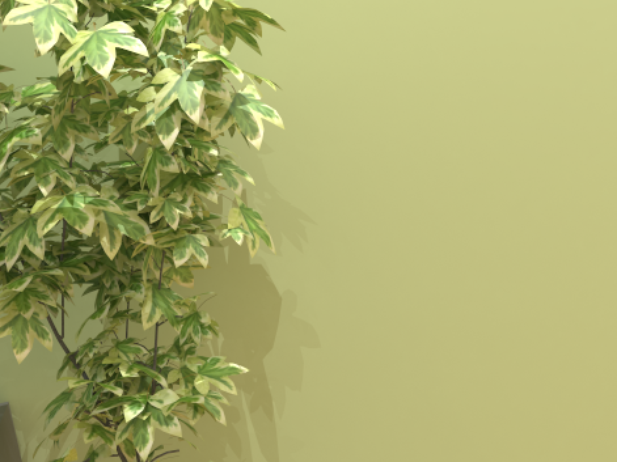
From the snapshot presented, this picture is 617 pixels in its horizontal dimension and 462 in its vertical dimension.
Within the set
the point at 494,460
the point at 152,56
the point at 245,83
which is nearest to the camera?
the point at 152,56

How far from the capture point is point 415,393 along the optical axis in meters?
2.67

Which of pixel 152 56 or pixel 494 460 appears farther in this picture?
pixel 494 460

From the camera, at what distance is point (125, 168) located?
2190 mm

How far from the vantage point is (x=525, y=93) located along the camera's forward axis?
2.62 meters

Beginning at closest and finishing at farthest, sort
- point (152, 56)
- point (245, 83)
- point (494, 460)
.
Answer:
1. point (152, 56)
2. point (245, 83)
3. point (494, 460)

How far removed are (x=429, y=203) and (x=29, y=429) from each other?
1.01m

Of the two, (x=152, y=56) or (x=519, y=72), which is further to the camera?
(x=519, y=72)

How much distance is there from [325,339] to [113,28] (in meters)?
0.98

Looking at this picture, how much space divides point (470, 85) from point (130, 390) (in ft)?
3.35

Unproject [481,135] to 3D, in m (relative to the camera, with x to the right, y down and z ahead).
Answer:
(0.39, -0.21, 2.62)

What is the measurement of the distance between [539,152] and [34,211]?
1205 millimetres

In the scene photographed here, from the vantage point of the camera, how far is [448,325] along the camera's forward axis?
105 inches

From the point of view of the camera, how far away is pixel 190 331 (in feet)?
6.94

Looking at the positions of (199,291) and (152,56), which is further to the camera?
(199,291)

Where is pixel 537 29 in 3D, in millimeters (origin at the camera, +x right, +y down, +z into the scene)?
(514, -450, 2611)

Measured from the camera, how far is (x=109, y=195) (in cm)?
206

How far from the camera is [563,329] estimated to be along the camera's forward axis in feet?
8.87

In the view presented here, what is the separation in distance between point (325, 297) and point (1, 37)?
2.88ft

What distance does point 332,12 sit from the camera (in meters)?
2.54

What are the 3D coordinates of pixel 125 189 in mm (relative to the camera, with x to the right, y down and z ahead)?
(-340, -77, 2181)

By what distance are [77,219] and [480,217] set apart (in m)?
1.05

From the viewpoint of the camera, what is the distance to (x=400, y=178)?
8.54 feet
